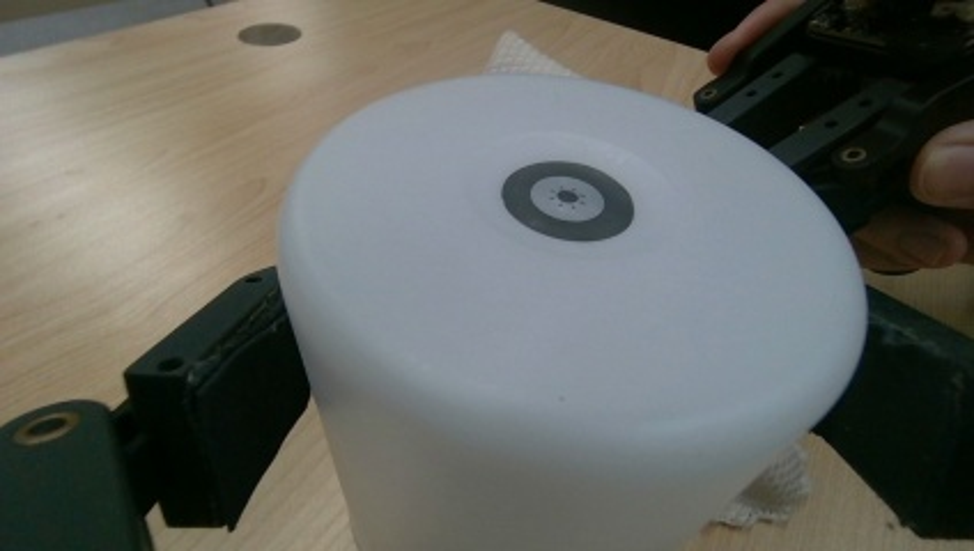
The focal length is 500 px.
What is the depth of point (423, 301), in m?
0.054
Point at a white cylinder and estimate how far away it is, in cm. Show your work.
Position in the image: (573, 285)
Edges: (290, 313), (864, 313)
Size in pixels = 864 − 290 = 574 px
Physical size ≈ 6.8 cm
Depth = focal length × physical size / size in pixels = 500 × 6.8 / 574 = 5.9 cm
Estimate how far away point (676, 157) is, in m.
0.077
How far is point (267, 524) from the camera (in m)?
0.149
